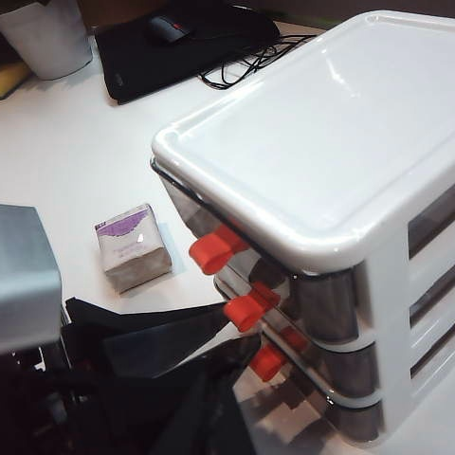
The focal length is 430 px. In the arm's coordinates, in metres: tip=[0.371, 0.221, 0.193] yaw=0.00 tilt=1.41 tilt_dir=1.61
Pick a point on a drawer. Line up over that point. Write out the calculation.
Drawer: pixel (346, 189)
Going straight down, the gripper lands at: (228, 419)
Offset right in the image ≈ 0.039 m
Offset up in the image ≈ 0.077 m
Image right, in the arm's axes = (cos(yaw), sin(yaw)) = (cos(0.00), sin(0.00)) = (1.000, 0.000)
Image up, in the arm's axes = (-sin(yaw), cos(yaw)) = (0.000, 1.000)
Move = offset right × image right + offset up × image up = 0.039 × (1.000, 0.000) + 0.077 × (0.000, 1.000) = (0.039, 0.077) m
Target = tip + move = (0.371, 0.221) + (0.039, 0.077) = (0.410, 0.298) m
Distance to move = √(0.039² + 0.077²) = 0.086 m
Lined up already (within 0.02 m)? 0.086 ≥ 0.02, so no
